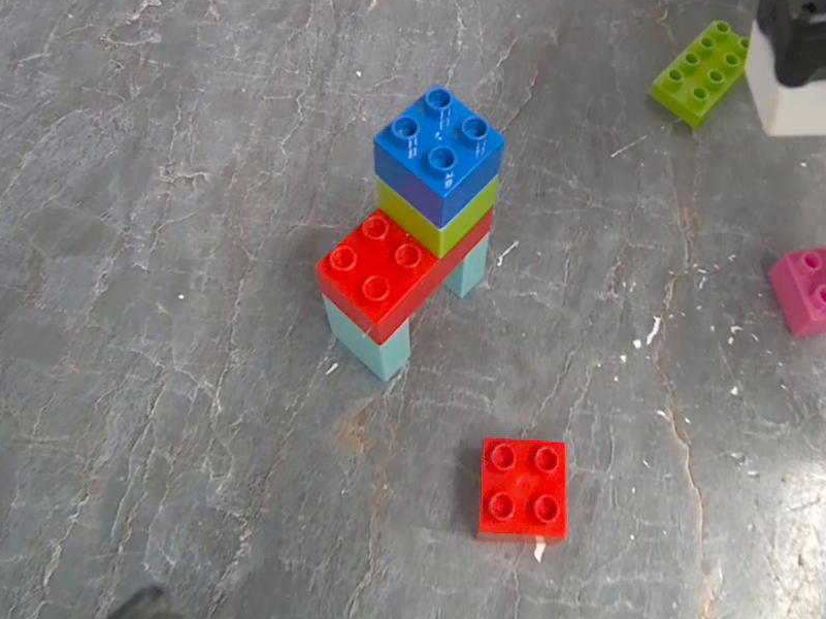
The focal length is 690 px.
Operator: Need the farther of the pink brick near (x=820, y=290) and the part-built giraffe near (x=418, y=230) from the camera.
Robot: That would be the pink brick.
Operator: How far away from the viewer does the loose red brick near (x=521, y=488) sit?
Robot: Maybe 25.3 centimeters.
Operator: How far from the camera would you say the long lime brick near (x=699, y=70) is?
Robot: It's roughly 37.7 centimeters from the lens.
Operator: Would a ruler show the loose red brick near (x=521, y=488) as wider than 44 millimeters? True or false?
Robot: False.
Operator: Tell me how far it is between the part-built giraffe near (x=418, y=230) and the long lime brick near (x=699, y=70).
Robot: About 20.6 centimeters, straight-line.
